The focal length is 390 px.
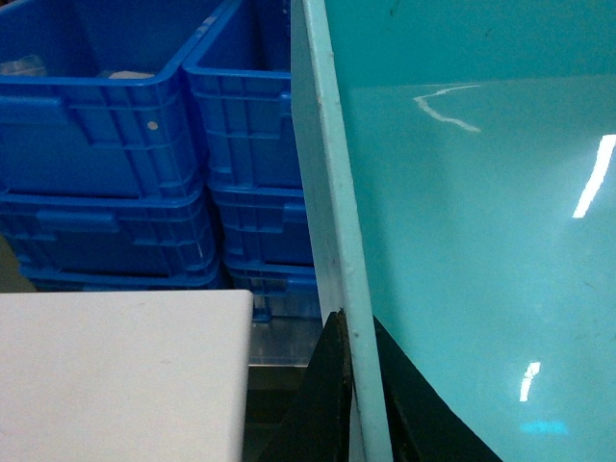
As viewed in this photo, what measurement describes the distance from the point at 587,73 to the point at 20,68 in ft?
2.594

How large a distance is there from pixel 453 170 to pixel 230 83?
1.091 feet

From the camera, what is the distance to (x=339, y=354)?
7.6cm

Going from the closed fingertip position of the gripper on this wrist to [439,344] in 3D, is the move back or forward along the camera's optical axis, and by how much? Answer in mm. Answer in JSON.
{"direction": "forward", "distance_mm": 62}

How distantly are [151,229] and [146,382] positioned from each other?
0.773ft

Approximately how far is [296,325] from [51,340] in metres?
0.387

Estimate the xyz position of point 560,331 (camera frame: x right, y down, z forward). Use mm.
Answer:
(107, 41, 171)

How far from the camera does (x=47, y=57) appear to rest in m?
0.707

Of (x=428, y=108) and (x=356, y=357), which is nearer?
(x=356, y=357)

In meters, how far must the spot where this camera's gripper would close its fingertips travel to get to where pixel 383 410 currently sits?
0.031

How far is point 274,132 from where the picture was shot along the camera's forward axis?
18.78 inches

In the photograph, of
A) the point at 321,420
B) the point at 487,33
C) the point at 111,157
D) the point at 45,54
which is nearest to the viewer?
the point at 321,420

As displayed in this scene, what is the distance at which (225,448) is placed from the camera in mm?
345

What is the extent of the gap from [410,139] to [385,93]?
0.085 feet

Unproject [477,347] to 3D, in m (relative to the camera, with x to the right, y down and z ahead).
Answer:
(0.068, 0.046, 0.164)

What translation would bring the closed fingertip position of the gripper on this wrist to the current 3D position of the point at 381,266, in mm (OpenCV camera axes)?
(19, -11, 70)

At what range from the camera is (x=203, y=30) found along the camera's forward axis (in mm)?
563

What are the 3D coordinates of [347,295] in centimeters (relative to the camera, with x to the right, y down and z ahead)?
(0.6, 1.1, 7.7)

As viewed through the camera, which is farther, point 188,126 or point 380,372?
point 188,126

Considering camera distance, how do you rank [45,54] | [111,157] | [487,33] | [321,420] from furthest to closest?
[45,54] > [111,157] > [487,33] > [321,420]

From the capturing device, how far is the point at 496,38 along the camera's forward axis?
179mm

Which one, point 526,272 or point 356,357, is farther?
point 526,272

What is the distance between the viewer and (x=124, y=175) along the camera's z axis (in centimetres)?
49.9

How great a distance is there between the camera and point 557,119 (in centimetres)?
19.7

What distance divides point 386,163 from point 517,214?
0.219 ft

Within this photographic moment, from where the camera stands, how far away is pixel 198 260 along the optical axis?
0.608 meters

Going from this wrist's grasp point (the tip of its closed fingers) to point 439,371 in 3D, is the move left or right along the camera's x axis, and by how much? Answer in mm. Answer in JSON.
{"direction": "right", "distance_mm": 41}
